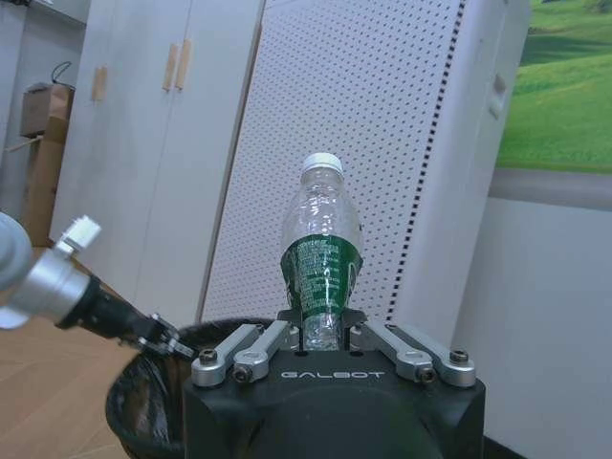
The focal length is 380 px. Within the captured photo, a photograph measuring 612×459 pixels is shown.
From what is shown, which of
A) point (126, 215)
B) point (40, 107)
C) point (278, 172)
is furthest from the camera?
point (40, 107)

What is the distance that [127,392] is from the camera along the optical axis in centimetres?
42.9

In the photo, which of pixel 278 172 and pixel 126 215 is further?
pixel 126 215

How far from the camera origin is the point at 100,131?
5.473ft

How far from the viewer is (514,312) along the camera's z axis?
38.01 inches

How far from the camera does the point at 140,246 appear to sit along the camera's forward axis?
52.47 inches

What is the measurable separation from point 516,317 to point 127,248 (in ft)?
4.255

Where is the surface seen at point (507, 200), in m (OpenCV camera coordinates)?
(0.556, -0.087, 1.005)

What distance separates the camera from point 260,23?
40.19 inches

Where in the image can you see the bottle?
[320,262]

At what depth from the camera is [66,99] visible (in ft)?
7.227

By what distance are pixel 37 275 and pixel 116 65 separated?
60.91 inches

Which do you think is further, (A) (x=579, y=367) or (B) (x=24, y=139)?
(B) (x=24, y=139)

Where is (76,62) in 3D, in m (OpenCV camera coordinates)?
(-1.527, -1.154, 2.522)

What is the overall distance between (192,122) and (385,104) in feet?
2.333

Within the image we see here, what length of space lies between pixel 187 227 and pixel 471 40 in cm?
86.5

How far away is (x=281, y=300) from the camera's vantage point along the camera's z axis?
0.802m

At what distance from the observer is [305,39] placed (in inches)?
32.65
